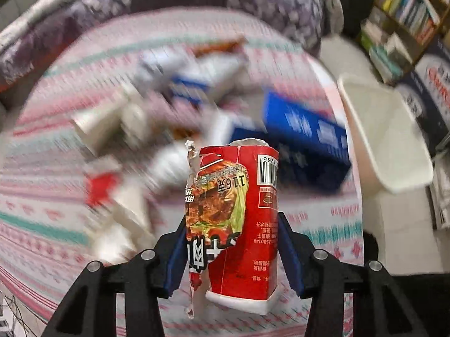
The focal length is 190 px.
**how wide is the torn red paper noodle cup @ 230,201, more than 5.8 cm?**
nope

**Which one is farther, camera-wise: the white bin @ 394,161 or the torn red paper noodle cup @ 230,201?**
white bin

